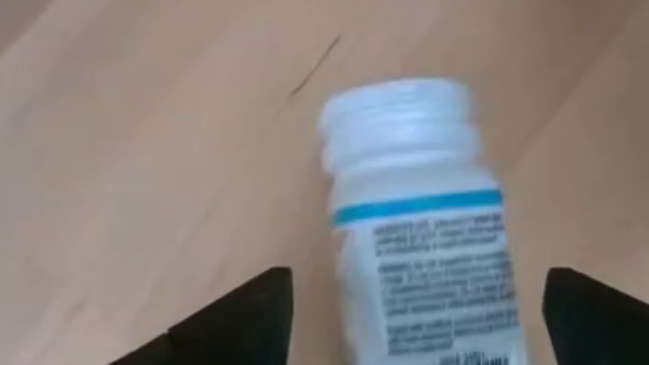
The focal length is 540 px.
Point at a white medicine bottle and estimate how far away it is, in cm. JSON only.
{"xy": [428, 299], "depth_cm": 11.0}
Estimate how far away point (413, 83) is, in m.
0.126
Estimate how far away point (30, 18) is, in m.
0.156
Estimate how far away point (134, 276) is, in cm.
15.2
